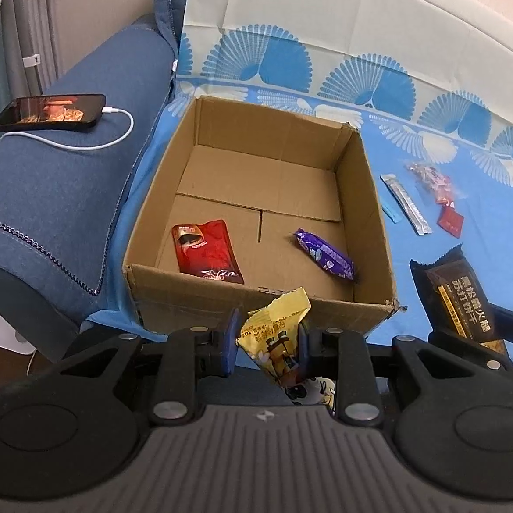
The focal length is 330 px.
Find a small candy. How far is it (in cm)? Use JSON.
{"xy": [321, 252], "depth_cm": 43.3}
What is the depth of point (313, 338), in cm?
10.9
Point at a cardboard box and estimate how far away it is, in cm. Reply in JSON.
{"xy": [268, 171], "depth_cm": 54.5}
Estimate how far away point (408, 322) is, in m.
0.442
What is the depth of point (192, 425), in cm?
5.5
